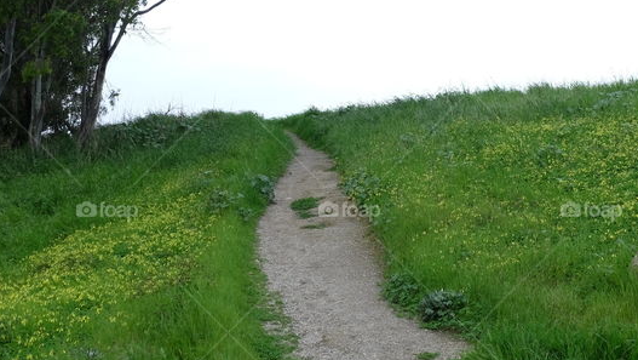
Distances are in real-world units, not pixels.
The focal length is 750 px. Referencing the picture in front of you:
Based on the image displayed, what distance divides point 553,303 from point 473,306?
3.48ft

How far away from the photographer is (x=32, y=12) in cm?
2664

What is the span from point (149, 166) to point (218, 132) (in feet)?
28.9

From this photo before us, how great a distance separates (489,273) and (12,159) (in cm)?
2096

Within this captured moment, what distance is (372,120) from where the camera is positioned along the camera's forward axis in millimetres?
27973

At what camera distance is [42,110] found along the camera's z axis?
3115 cm

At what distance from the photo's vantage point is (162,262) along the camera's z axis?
11943mm

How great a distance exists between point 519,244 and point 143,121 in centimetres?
2839

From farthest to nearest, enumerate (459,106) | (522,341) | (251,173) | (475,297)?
(459,106)
(251,173)
(475,297)
(522,341)

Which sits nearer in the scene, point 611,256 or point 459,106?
point 611,256

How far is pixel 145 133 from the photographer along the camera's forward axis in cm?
3247

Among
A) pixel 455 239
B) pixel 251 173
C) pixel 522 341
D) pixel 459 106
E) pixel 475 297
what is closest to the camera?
pixel 522 341

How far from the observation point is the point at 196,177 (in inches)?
747

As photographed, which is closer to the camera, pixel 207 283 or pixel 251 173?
pixel 207 283

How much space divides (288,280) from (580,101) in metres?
13.5

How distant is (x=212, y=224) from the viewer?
14062mm

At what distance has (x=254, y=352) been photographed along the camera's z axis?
27.9 feet

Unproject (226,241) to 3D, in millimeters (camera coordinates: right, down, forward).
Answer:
(-1579, 1061, 12950)

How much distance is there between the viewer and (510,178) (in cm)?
1457

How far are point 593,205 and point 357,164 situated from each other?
8.76 metres

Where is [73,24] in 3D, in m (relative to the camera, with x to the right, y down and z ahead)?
(-7.29, -4.60, 22.37)

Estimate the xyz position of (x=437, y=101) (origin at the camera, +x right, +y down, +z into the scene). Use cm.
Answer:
(455, -301, 2877)

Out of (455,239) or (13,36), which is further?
(13,36)
